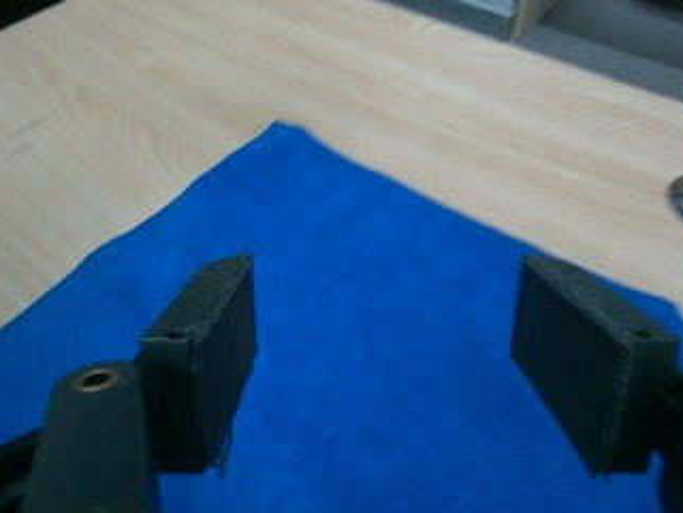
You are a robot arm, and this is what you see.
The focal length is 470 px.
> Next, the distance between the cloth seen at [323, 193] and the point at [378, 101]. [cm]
9.6 cm
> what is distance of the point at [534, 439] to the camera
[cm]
19.1 cm
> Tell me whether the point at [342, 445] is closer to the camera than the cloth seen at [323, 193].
Yes
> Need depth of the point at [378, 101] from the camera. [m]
0.330 m
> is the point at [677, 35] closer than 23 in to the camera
No
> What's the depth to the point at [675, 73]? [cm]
125.9 cm
